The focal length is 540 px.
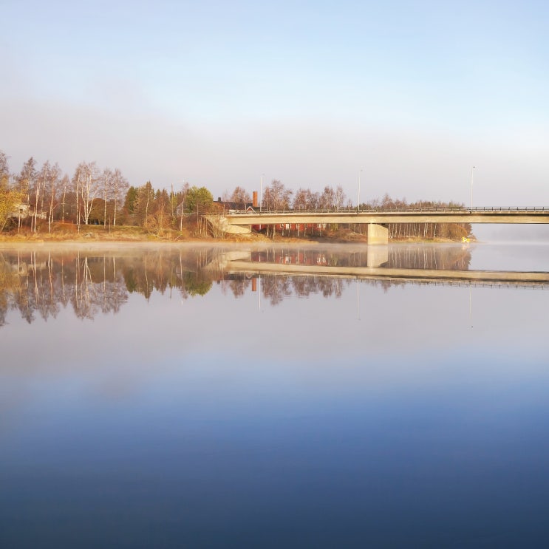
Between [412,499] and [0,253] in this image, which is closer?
[412,499]

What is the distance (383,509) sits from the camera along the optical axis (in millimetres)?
6184

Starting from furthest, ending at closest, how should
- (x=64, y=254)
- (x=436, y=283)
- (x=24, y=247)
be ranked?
(x=24, y=247) → (x=64, y=254) → (x=436, y=283)

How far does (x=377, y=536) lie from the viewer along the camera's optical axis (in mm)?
5676

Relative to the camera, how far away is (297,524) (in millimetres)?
5848

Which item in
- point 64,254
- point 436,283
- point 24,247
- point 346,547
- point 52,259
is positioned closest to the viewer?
point 346,547

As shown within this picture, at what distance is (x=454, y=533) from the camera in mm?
5707

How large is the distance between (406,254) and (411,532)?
7485 cm

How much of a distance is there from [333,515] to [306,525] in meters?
0.38

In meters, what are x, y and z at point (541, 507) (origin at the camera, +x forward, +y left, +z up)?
(6.25, -3.06, -2.67)

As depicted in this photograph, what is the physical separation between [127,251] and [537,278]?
4850cm

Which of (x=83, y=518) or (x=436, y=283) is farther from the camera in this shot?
(x=436, y=283)

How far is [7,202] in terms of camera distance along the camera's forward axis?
72562mm

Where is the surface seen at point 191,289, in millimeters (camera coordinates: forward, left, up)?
(28562, 4380, -775)

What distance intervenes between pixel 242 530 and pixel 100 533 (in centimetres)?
148

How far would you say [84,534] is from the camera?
562cm

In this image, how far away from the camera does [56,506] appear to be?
614cm

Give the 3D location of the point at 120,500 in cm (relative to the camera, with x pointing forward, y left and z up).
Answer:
(629, 178, -261)

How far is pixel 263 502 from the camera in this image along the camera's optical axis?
20.7 ft

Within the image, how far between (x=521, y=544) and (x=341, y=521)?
183cm

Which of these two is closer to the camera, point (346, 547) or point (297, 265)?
point (346, 547)

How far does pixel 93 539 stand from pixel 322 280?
3055 centimetres

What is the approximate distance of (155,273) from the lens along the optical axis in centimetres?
3753
